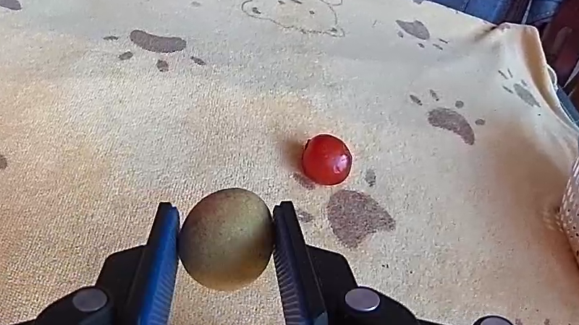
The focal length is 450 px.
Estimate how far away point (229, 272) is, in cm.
11.0
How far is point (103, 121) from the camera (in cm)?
25.5
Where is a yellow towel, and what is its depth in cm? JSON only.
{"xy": [106, 70], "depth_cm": 28.5}
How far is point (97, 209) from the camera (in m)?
0.21
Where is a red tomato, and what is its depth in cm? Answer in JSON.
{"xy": [328, 158], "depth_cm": 25.1}
